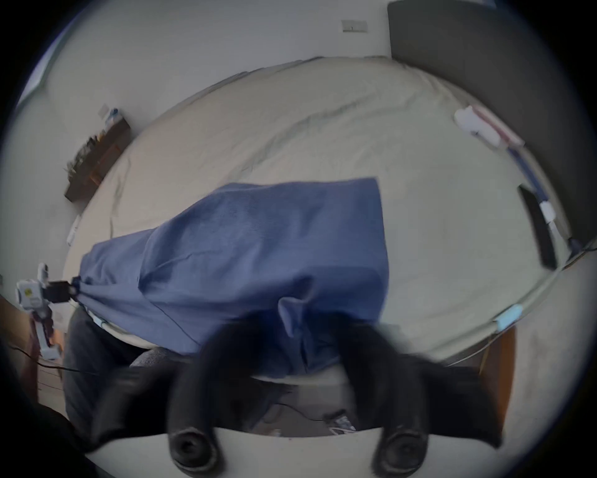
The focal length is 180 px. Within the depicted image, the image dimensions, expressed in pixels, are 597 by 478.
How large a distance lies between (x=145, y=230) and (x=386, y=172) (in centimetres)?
36.1

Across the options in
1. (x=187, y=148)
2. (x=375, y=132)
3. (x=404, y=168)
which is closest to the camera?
(x=404, y=168)

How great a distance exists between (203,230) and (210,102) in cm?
71.2

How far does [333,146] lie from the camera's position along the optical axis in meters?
0.217

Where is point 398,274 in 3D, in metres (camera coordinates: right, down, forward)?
(0.085, 0.030, 0.133)

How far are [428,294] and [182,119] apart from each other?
903 millimetres

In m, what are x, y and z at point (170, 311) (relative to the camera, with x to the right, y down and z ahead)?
(-0.142, 0.080, 0.151)

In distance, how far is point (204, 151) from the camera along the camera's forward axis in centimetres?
28.9

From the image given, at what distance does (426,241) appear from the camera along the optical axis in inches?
5.49

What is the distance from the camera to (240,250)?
155 millimetres

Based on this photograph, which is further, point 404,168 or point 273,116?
point 273,116

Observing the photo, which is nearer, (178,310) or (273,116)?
(178,310)

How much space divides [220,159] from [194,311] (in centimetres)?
23.4

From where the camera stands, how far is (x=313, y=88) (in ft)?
1.179

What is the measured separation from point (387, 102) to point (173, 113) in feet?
3.822

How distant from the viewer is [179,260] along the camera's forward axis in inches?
6.61

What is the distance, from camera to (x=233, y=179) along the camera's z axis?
22.1cm

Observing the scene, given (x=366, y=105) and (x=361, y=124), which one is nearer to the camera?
(x=361, y=124)

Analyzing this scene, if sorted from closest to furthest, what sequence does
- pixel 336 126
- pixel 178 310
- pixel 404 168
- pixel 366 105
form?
pixel 178 310, pixel 404 168, pixel 336 126, pixel 366 105

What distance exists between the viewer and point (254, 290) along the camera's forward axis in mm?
134

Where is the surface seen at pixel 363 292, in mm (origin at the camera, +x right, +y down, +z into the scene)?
(48, 39, 121)

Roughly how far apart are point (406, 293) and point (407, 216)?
0.077 meters

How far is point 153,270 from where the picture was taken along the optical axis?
0.168 metres
